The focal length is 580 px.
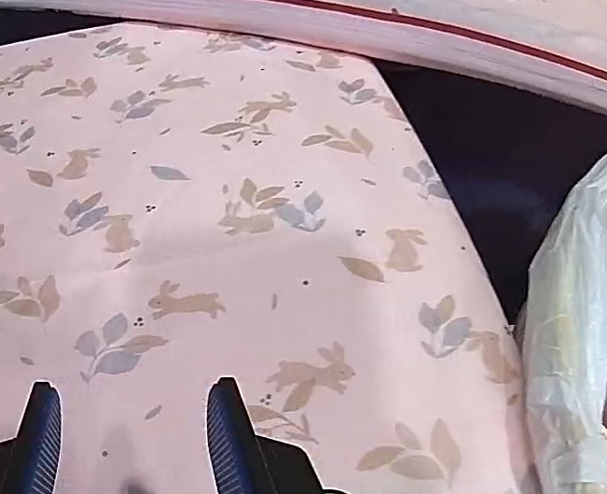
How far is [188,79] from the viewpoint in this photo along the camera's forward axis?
32.1 cm

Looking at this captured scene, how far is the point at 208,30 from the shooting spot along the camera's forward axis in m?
0.37

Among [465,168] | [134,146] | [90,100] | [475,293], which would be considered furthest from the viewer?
[465,168]

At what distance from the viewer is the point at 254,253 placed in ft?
0.77

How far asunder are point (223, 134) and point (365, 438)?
0.17 m

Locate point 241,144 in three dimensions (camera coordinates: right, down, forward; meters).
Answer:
(-0.030, -0.050, 0.281)

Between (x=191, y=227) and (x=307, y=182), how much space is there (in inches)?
2.21

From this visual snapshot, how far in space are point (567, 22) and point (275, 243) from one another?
9.46 inches

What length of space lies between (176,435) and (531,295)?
0.467 feet

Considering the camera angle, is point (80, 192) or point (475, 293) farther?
point (80, 192)

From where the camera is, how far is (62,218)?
246 millimetres

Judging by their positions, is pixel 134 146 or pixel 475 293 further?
pixel 134 146

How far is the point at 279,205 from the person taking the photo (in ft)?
0.83

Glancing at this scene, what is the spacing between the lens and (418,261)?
232 mm

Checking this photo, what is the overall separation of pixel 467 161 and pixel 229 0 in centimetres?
20.7

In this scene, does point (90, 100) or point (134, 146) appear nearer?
point (134, 146)

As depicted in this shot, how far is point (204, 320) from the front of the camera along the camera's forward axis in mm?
213

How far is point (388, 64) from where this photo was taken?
0.35 m

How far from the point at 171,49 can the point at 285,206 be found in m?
0.16

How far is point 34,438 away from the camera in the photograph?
3.51 inches

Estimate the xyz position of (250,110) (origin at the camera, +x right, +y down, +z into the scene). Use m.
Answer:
(-0.026, -0.071, 0.297)

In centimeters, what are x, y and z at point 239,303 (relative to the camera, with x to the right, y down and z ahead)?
(-2.4, 2.2, 21.9)

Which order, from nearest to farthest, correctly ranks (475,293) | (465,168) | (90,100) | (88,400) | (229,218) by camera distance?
(88,400), (475,293), (229,218), (90,100), (465,168)
